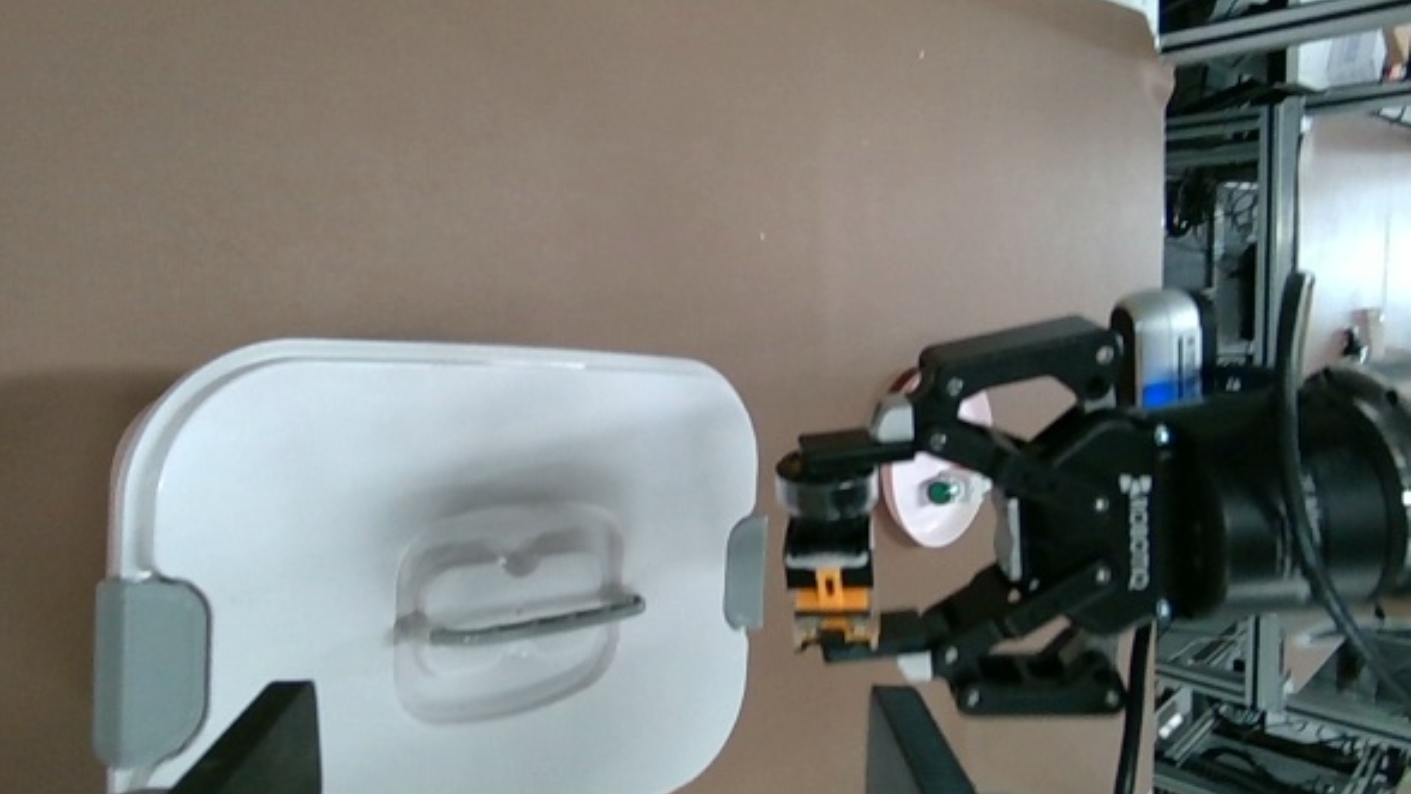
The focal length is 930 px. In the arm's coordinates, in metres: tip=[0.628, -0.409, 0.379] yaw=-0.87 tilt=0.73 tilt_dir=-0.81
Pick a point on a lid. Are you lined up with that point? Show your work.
Lid: at (476, 540)
Going straight down, the gripper lands at: (202, 543)
Gap right in the picture ≈ 0.116 m
Gap up in the picture ≈ -0.018 m
Picture right, in the arm's axes = (cos(yaw), sin(yaw)) = (cos(-0.87), sin(-0.87)) = (0.645, -0.764)
Picture up, in the arm's axes = (-sin(yaw), cos(yaw)) = (0.764, 0.645)
Move = gap right · picture right + gap up · picture up = 0.116 · (0.645, -0.764) + (-0.018) · (0.764, 0.645) = (0.061, -0.100) m
New position = tip + move = (0.628, -0.409) + (0.061, -0.100) = (0.689, -0.509) m
Length of the move = √(0.061² + (-0.100)²) = 0.117 m
Lined up (within 0.02 m)? 0.117 ≥ 0.02, so no
